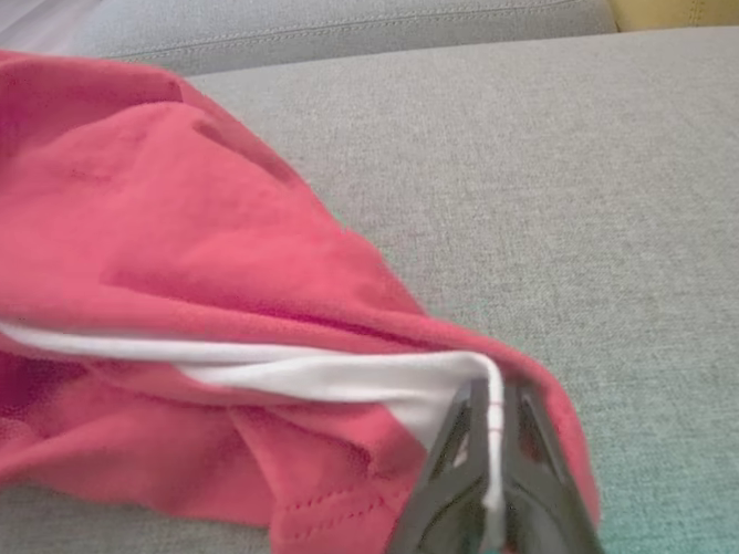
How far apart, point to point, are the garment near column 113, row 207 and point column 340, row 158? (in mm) 101 mm
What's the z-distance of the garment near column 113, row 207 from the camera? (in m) 0.16 m
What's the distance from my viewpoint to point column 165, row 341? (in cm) 12 cm
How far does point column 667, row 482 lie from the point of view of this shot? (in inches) 4 in
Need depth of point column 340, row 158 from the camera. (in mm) 239 mm
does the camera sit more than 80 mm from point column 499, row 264 yes
